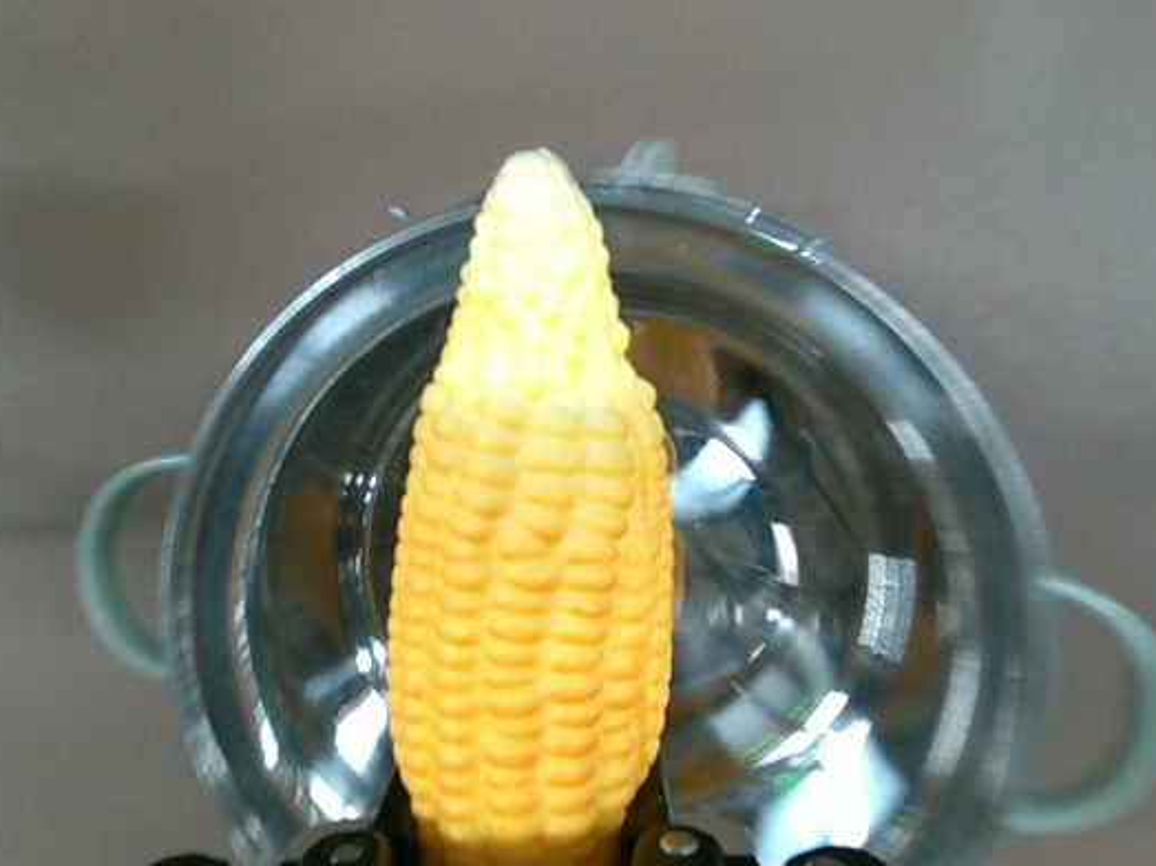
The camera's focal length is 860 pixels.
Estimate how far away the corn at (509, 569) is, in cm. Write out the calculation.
Real span ≈ 4.2 cm
Opposite edges: (394, 569), (675, 569)
Span in the image = 675 − 394 = 281 px
Distance = focal length × real span ÷ span in the image = 860 × 4.2 ÷ 281 = 12.9 cm
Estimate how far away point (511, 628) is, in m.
0.12
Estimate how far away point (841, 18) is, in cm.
31.3
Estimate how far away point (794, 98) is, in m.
0.32
